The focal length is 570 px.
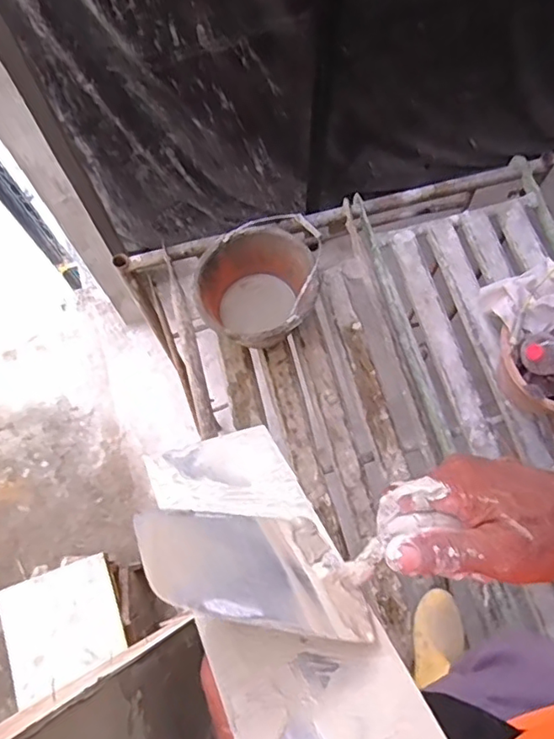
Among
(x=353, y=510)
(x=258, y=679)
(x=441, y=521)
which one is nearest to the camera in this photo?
(x=258, y=679)

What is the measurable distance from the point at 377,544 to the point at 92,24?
259.0 centimetres

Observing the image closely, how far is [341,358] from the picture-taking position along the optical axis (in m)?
1.42

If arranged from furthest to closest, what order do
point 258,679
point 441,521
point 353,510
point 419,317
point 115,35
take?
point 115,35 → point 419,317 → point 353,510 → point 441,521 → point 258,679

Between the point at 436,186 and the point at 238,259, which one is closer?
the point at 238,259

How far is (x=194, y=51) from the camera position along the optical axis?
2.52 metres

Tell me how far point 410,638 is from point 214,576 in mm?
1043

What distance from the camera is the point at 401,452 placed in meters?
1.33

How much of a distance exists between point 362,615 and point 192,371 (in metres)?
1.12

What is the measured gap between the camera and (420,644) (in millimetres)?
1150

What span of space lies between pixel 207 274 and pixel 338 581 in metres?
1.06

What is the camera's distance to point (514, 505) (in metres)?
0.33

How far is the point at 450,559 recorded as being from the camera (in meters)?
0.32

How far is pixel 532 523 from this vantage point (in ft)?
1.06

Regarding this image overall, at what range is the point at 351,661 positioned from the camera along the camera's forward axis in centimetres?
31.6

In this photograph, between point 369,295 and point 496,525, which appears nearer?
point 496,525

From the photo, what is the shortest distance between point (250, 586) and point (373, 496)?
3.373ft

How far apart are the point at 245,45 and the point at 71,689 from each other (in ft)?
8.49

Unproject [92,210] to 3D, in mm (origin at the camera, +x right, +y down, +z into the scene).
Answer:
(-827, -714, 2549)

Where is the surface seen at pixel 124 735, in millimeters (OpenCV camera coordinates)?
(-307, 735, 1145)

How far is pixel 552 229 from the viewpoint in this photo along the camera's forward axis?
1.51m

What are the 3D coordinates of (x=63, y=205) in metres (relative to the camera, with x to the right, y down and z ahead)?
(-0.883, -0.677, 2.357)

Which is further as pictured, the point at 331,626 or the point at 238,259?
the point at 238,259
